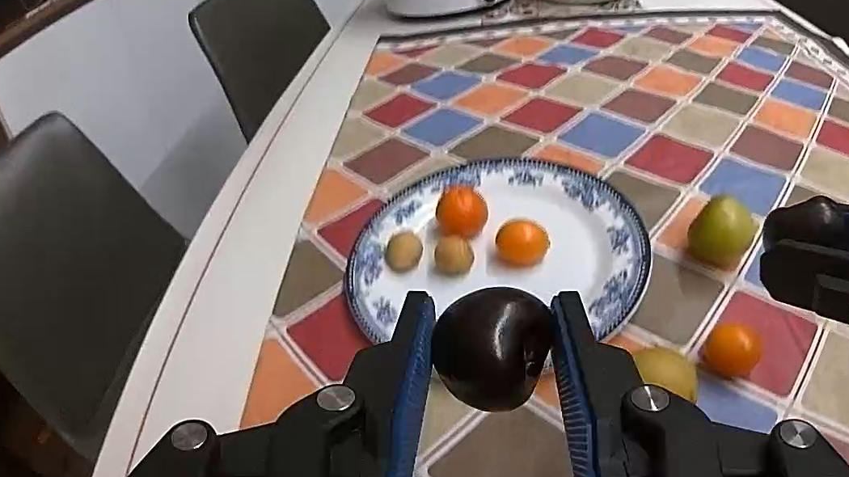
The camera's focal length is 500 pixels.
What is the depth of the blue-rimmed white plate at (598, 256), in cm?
36.9
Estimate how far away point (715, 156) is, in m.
0.435
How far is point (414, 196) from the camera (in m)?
0.416
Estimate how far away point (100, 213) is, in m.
0.599
